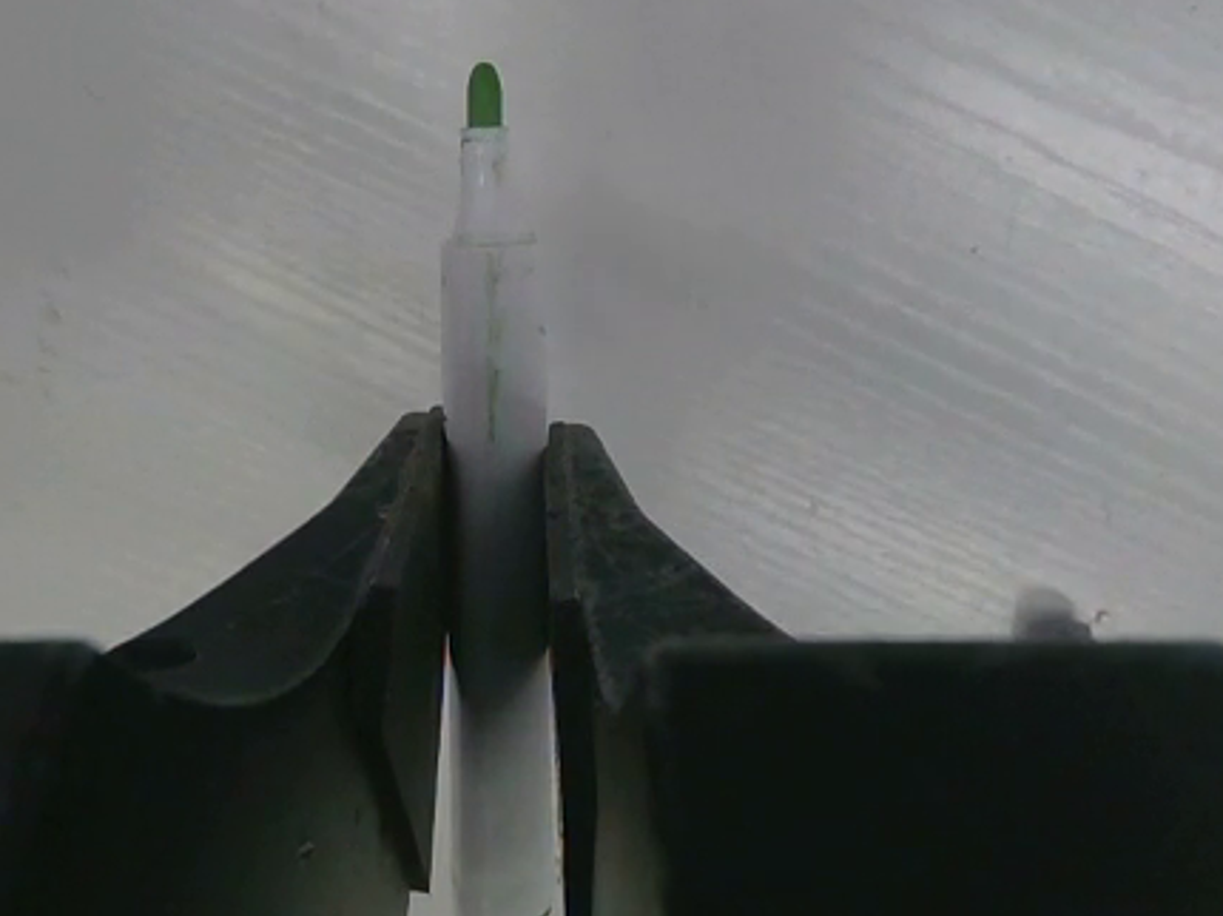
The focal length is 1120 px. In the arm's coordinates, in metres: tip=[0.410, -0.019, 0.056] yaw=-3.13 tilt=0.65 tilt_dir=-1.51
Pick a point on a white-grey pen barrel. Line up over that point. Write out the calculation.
White-grey pen barrel: pixel (490, 331)
Where the gripper would land: (502, 438)
Offset right in the image: about -0.001 m
Offset up in the image: about 0.016 m
Image right, in the arm's axes = (cos(yaw), sin(yaw)) = (cos(-3.13), sin(-3.13)) = (-1.000, -0.012)
Image up, in the arm's axes = (-sin(yaw), cos(yaw)) = (0.012, -1.000)
Move = offset right * image right + offset up * image up = -0.001 * (-1.000, -0.012) + 0.016 * (0.012, -1.000) = (0.001, -0.016) m
Goal = tip + move = (0.410, -0.019) + (0.001, -0.016) = (0.411, -0.035) m
Distance to move = sqrt(0.001^2 + (-0.016)^2) = 0.016 m
Lined up to begin with (within 0.02 m)? 0.016 < 0.02, so yes
